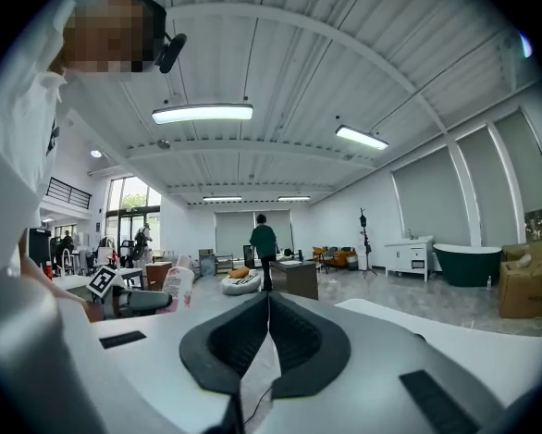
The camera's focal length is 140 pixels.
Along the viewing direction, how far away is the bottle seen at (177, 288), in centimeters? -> About 22.0 cm
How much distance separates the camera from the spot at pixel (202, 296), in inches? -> About 109.2 in
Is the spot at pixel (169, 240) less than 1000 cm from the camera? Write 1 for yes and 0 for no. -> 1
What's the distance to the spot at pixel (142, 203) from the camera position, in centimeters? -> About 527.9 cm
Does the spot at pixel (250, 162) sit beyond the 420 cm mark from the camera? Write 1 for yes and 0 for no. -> 0
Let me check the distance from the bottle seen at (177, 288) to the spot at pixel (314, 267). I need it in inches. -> About 75.4 in
